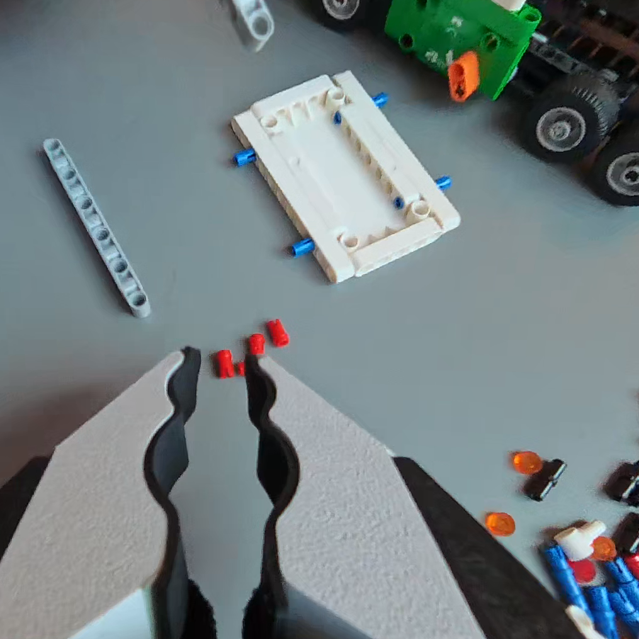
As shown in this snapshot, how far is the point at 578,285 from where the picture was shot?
0.23 metres

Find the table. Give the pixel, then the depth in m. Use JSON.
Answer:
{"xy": [16, 68], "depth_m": 0.231}

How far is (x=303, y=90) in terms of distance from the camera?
0.24 metres

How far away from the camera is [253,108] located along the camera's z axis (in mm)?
231

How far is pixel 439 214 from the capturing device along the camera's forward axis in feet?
0.72

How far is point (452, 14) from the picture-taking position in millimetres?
231

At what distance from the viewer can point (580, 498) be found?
184 mm

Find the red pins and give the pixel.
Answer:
(251, 346)

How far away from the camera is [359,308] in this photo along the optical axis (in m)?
0.20

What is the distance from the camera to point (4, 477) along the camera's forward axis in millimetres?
151
